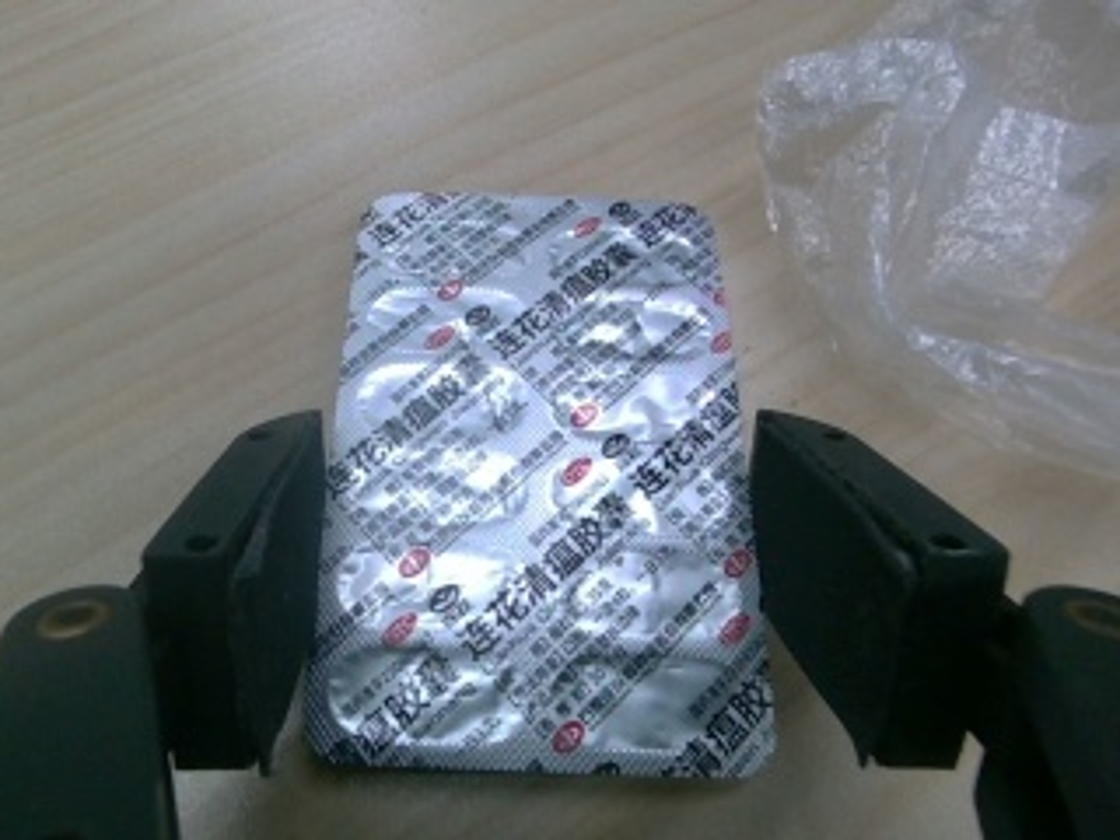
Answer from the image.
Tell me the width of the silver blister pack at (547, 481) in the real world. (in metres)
Probably around 0.049 metres.
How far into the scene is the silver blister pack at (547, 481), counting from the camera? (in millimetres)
90 millimetres from the camera.
